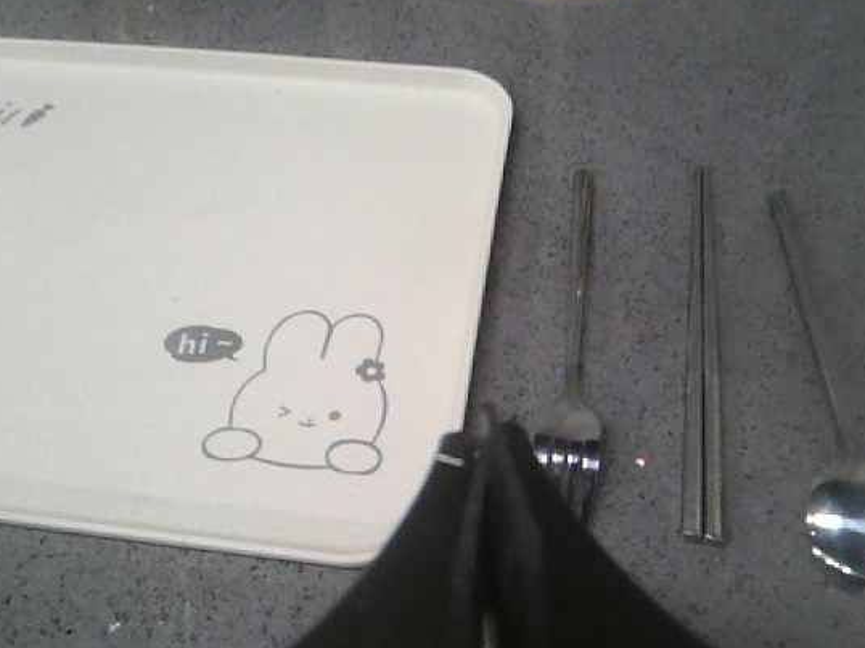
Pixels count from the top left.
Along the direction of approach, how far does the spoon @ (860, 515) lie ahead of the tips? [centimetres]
The spoon @ (860, 515) is 13.3 centimetres ahead.
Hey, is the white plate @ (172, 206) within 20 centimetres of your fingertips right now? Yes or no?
No
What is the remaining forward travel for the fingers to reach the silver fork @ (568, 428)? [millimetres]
Close to 162 millimetres.
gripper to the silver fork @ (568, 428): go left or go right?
Confirmed: right.
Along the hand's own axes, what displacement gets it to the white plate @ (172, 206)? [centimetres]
In the end effector's frame, the offset from the fingertips to the white plate @ (172, 206) is 14.6 centimetres to the left, 3.1 centimetres down and 26.2 centimetres forward.
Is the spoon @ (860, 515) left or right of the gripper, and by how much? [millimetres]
My estimate is 130 millimetres to the right.
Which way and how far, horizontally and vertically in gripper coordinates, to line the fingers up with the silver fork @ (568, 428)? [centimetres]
The gripper should go 3.2 centimetres to the right and 8.9 centimetres down.
